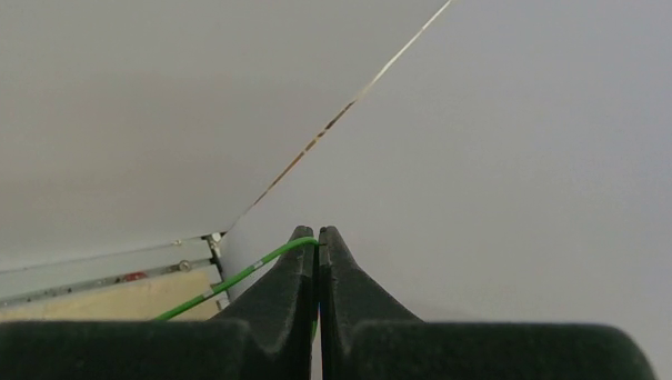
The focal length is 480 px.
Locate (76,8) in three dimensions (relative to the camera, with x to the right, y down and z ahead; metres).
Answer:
(-0.123, -0.086, 0.221)

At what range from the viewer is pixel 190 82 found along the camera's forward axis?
303 mm

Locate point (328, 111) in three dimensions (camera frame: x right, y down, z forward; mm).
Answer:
(-7, -67, 414)

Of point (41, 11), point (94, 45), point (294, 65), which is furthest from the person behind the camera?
point (294, 65)

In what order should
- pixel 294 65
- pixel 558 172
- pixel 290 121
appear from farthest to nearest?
pixel 290 121, pixel 294 65, pixel 558 172

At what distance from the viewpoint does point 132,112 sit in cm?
30.2

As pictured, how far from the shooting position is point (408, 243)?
38.0cm

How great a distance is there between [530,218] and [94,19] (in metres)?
0.276

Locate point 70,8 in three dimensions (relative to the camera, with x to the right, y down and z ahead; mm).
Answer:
(-124, -85, 219)

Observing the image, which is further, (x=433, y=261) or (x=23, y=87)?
(x=433, y=261)

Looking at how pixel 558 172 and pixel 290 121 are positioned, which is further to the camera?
pixel 290 121

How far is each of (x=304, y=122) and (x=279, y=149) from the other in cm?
4.0

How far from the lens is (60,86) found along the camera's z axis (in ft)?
0.845

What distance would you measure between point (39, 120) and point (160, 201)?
158 mm

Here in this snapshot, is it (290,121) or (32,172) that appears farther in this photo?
(290,121)

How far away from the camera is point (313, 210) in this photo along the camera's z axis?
0.453 meters

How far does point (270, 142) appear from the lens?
41.8 cm

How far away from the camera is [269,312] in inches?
3.17

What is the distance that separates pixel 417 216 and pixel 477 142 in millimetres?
73

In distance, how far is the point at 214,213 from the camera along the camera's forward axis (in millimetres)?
493

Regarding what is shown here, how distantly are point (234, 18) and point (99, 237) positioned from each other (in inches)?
10.09

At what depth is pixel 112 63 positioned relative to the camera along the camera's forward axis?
0.856 feet

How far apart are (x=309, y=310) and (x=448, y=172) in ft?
0.934
